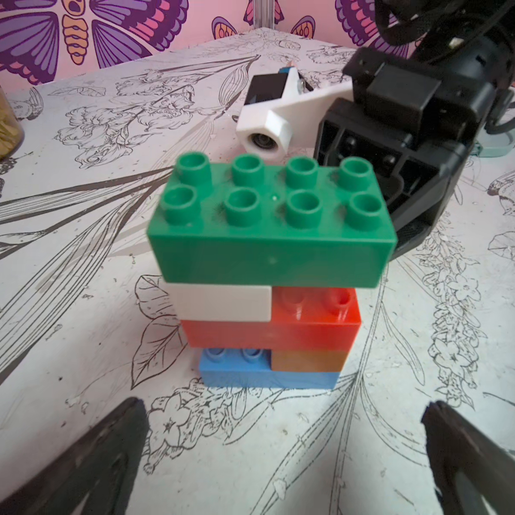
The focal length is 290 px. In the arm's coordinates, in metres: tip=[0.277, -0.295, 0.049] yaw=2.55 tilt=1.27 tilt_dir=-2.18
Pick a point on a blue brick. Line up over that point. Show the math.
Blue brick: at (230, 367)
Where the gripper would land: (284, 452)
Offset right in the picture ≈ -0.023 m
Offset up in the picture ≈ 0.024 m
Picture right, in the arm's axes = (cos(yaw), sin(yaw)) = (cos(2.55), sin(2.55)) = (-0.830, 0.558)
Picture up, in the arm's axes = (-sin(yaw), cos(yaw)) = (-0.558, -0.830)
Move = offset right * picture right + offset up * picture up = -0.023 * (-0.830, 0.558) + 0.024 * (-0.558, -0.830) = (0.006, -0.033) m
New position = tip + move = (0.277, -0.295) + (0.006, -0.033) = (0.283, -0.328) m
Distance to move = sqrt(0.006^2 + (-0.033)^2) = 0.034 m
Lined up before moving (within 0.02 m)? 0.034 >= 0.02, so no
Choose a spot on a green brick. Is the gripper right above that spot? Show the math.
Green brick: at (250, 222)
Where the gripper would land: (284, 452)
Offset right in the picture ≈ -0.011 m
Offset up in the picture ≈ 0.025 m
Picture right, in the arm's axes = (cos(yaw), sin(yaw)) = (cos(2.55), sin(2.55)) = (-0.830, 0.558)
Picture up, in the arm's axes = (-sin(yaw), cos(yaw)) = (-0.558, -0.830)
Move = offset right * picture right + offset up * picture up = -0.011 * (-0.830, 0.558) + 0.025 * (-0.558, -0.830) = (-0.005, -0.027) m
New position = tip + move = (0.277, -0.295) + (-0.005, -0.027) = (0.272, -0.322) m
Distance to move = sqrt((-0.005)^2 + (-0.027)^2) = 0.027 m
Lined up (within 0.02 m)? 0.027 >= 0.02, so no
